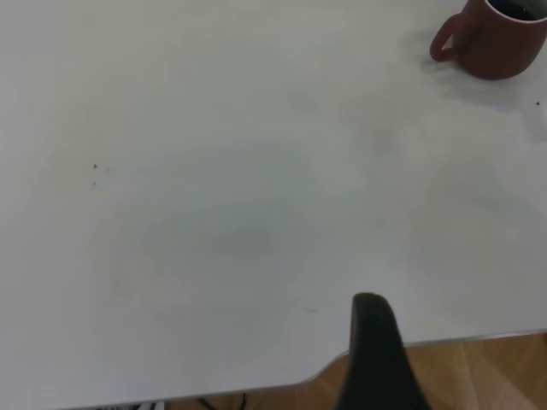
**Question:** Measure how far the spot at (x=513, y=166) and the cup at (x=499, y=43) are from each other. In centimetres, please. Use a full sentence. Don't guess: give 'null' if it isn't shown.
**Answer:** A string stretched from the spot at (x=513, y=166) to the cup at (x=499, y=43) would measure 12.5 centimeters.

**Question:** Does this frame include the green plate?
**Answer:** no

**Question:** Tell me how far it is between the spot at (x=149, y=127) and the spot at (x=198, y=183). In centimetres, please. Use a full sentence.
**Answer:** In the real scene, the spot at (x=149, y=127) and the spot at (x=198, y=183) are separated by 8.8 centimeters, point to point.

